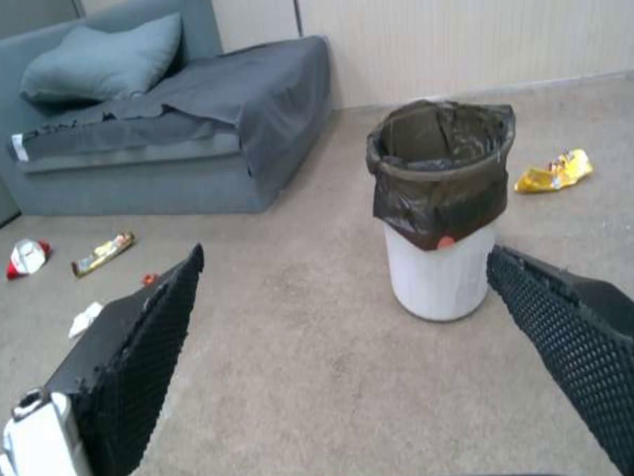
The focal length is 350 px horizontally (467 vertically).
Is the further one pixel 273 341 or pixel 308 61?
pixel 308 61

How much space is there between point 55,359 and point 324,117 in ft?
3.967

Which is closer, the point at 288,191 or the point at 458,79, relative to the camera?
the point at 288,191

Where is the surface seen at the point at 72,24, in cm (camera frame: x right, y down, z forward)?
(-125.9, -82.5, 178.2)

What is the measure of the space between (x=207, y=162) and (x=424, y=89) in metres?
1.020

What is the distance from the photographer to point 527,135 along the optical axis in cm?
114.0

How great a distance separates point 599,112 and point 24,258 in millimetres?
1996

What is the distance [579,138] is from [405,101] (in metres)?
0.740

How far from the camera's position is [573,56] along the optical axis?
1.372 meters

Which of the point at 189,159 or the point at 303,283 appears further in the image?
the point at 189,159

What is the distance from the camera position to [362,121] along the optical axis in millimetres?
1566

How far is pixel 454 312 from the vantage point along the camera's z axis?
2.106ft

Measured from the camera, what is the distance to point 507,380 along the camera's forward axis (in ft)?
1.775

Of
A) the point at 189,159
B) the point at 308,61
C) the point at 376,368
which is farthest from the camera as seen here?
the point at 308,61

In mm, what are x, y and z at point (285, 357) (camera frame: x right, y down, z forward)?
(-62, 175, 676)

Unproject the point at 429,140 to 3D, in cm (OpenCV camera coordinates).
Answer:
(22.4, -14.6, 69.8)

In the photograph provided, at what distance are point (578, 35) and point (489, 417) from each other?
4.460ft

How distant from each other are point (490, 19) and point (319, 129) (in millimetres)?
756

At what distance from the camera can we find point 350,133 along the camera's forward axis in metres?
1.487

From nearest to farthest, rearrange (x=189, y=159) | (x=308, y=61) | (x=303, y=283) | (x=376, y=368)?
(x=376, y=368) < (x=303, y=283) < (x=189, y=159) < (x=308, y=61)

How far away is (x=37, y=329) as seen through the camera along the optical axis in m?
0.943

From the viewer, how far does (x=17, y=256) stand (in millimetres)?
1199

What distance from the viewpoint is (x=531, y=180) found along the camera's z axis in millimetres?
893
